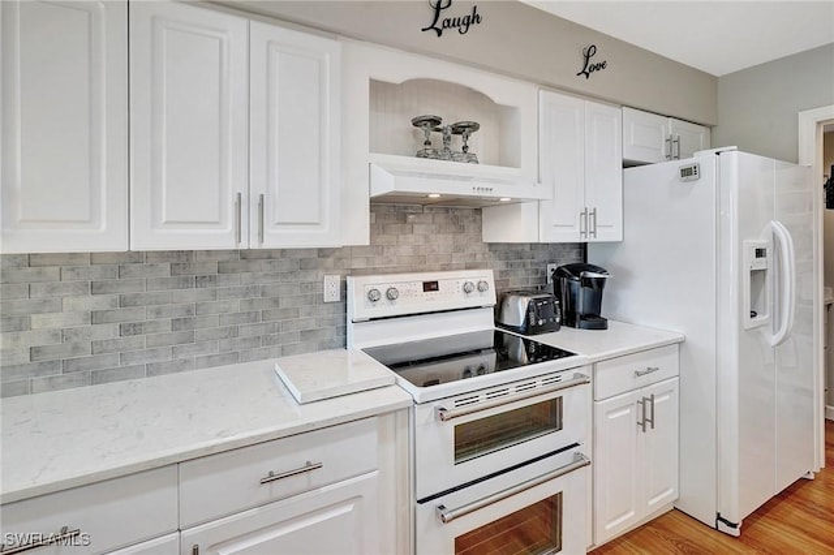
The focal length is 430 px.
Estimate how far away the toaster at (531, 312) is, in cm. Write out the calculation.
Opposite edges: (495, 312), (560, 312)
Physical span ≈ 32.7 cm
Apparent span = 560 - 495 = 65 px
Distance = focal length * physical span / apparent span = 430 * 32.7 / 65 = 216.3 cm
